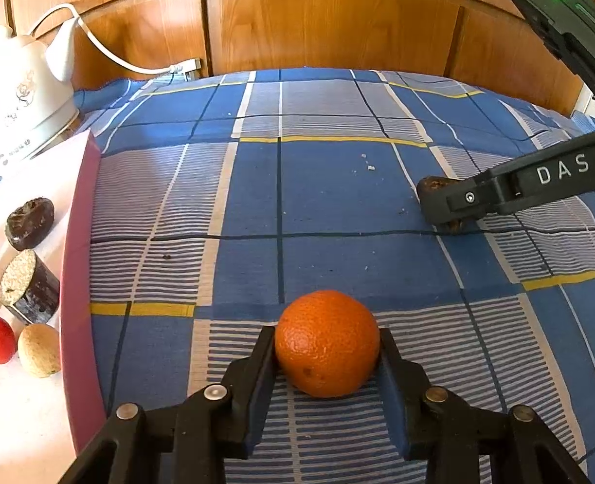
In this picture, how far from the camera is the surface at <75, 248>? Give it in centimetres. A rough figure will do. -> 13 centimetres
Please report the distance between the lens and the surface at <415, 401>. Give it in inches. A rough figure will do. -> 3 inches
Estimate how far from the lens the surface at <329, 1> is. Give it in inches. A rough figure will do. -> 13 inches
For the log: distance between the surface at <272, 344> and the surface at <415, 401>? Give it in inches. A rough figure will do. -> 2 inches
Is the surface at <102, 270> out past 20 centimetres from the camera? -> No
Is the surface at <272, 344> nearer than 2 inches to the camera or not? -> No
